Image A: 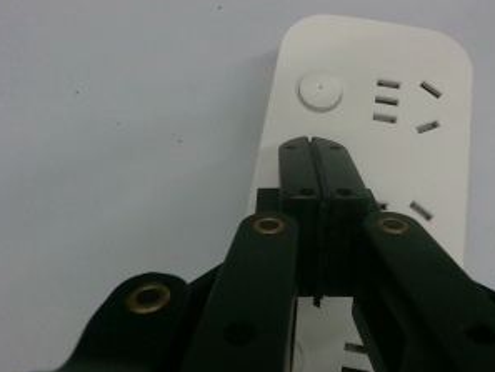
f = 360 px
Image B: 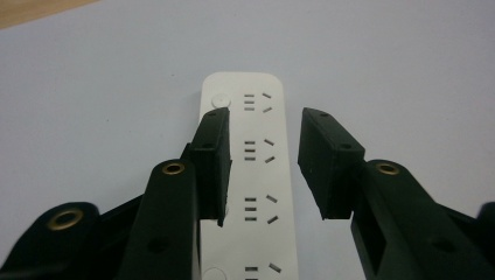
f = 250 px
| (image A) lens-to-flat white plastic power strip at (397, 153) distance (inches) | 4.4 |
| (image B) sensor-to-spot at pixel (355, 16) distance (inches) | 11.9 |
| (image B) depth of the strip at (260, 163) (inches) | 7.1 |
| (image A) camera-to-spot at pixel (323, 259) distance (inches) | 3.2 |
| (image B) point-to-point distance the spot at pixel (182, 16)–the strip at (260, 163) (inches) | 8.2 |
